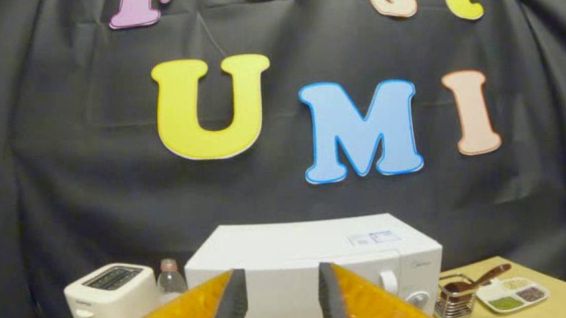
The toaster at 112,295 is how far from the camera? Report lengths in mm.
514 millimetres
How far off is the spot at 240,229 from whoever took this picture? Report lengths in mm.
732 millimetres
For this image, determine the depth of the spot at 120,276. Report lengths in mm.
612 millimetres
